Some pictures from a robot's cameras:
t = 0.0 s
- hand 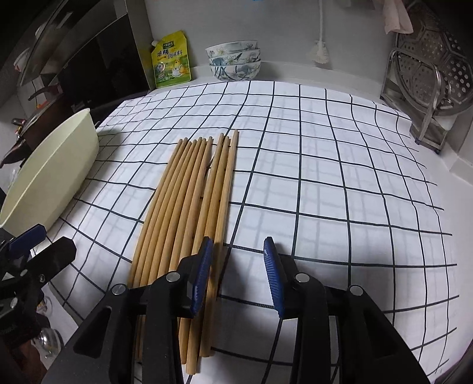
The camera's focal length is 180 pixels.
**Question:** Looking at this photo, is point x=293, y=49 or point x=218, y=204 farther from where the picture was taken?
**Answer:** point x=293, y=49

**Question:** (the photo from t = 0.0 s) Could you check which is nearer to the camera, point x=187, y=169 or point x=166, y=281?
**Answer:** point x=166, y=281

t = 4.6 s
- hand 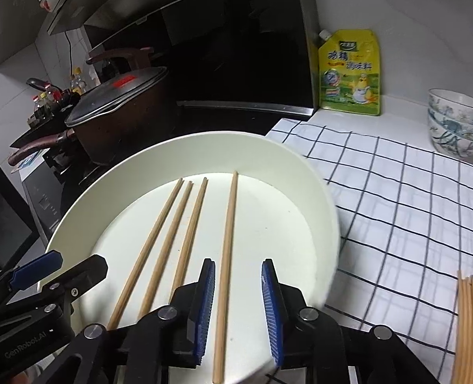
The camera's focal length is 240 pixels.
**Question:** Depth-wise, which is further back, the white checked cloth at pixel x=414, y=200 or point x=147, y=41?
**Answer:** point x=147, y=41

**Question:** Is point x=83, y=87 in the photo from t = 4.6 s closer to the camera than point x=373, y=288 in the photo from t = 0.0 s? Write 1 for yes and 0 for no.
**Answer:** 0

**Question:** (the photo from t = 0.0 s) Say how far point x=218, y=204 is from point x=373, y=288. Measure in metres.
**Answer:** 0.148 metres

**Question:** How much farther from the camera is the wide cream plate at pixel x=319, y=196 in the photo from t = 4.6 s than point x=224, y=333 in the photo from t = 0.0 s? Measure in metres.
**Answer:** 0.092 metres

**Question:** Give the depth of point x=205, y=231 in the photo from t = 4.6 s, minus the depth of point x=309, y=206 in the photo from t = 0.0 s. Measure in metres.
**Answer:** 0.100 metres

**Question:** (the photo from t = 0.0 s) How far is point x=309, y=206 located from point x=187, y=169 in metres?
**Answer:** 0.126 metres

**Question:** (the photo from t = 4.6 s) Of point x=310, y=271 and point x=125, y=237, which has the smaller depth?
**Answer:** point x=310, y=271

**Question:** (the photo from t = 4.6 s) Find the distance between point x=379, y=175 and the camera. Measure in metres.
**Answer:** 0.284 metres

